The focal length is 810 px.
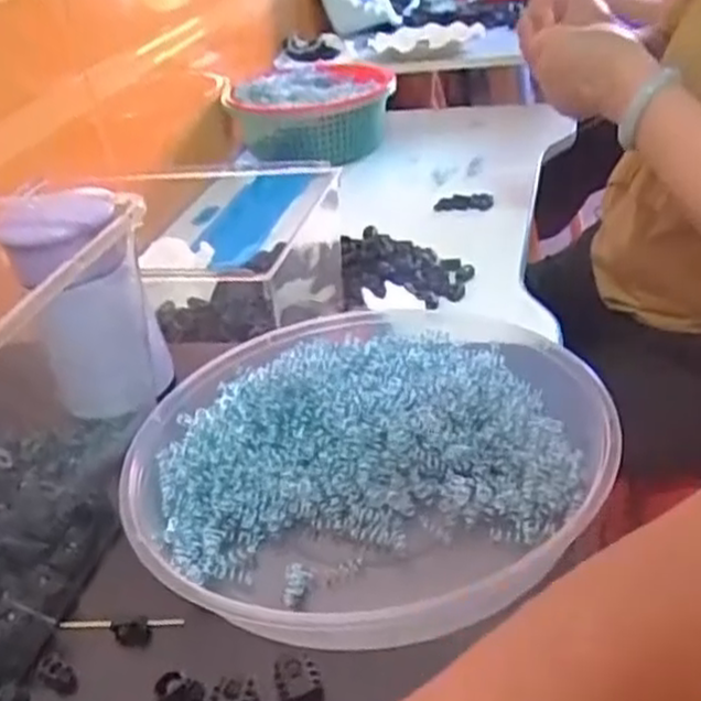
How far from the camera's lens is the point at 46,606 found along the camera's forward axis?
366mm

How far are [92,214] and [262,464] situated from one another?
162mm

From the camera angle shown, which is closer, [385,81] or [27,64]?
[27,64]

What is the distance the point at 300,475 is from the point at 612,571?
0.18 metres

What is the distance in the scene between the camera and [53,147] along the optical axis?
0.99 metres

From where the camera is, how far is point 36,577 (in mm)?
379

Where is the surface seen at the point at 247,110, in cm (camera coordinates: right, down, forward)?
(-13.7, -32.0, 109.6)

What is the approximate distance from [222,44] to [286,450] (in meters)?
1.18

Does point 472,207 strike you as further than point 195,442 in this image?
Yes

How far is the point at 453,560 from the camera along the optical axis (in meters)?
0.37

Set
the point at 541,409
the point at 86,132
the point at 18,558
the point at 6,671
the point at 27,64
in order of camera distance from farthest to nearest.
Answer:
the point at 86,132
the point at 27,64
the point at 541,409
the point at 18,558
the point at 6,671

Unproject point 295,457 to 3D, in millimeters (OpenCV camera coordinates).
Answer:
(-28, 56, 422)

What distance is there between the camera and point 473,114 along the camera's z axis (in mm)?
1214

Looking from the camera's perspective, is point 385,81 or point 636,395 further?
point 385,81

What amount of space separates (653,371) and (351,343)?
37.8 centimetres

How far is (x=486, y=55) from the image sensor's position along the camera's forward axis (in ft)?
4.11

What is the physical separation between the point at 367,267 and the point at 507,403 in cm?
43.9

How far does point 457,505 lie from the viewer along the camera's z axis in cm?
38.4

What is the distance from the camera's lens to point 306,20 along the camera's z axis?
156.1cm

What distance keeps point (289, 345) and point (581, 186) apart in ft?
3.13

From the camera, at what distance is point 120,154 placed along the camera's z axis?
0.98m

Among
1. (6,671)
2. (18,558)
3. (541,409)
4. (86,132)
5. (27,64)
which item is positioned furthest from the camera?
(86,132)

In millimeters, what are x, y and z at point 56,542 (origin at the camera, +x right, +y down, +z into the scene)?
(-143, 94, 394)
